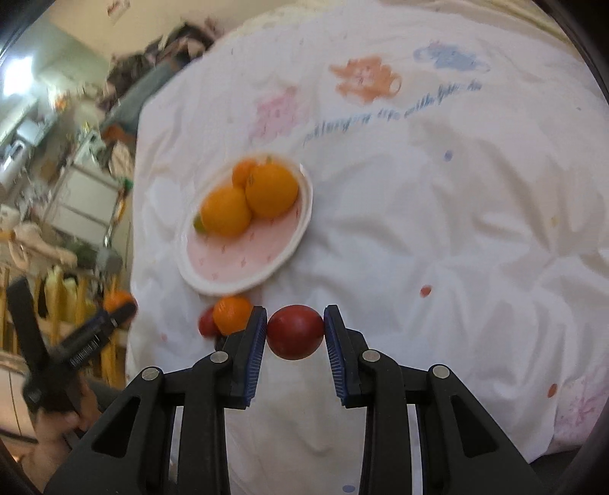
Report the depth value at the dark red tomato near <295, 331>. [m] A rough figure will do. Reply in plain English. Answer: Maybe 0.12 m.
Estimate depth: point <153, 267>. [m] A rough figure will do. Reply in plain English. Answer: It's about 0.32 m away.
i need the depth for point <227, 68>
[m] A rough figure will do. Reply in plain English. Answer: It's about 0.48 m away.
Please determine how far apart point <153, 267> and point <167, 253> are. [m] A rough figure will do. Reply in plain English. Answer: I'd say 0.04 m.
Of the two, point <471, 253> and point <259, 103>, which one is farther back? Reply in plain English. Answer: It's point <259, 103>.
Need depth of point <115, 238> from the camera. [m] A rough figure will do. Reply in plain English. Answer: Somewhere near 1.82 m.
